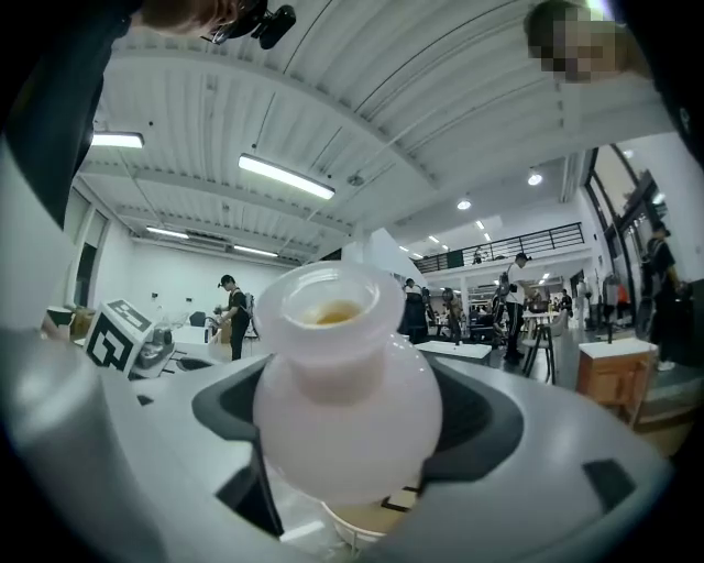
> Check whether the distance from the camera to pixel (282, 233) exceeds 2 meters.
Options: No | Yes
Yes
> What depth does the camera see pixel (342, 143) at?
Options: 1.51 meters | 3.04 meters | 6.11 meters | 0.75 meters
1.51 meters
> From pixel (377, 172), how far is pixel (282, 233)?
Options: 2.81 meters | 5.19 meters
2.81 meters
